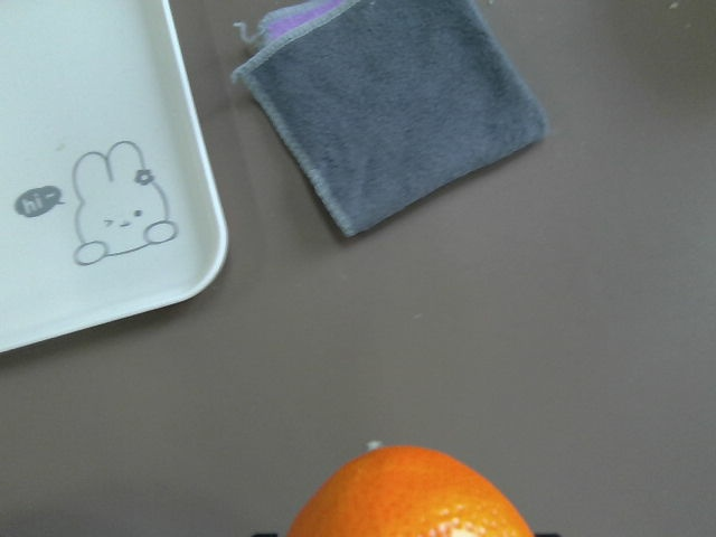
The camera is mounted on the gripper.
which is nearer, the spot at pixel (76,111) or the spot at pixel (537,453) spot at pixel (537,453)
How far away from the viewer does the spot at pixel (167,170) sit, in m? 0.291
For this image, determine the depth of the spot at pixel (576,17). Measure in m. 0.285
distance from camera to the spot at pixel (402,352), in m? 0.271
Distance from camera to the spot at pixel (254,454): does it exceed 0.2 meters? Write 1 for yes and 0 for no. 1
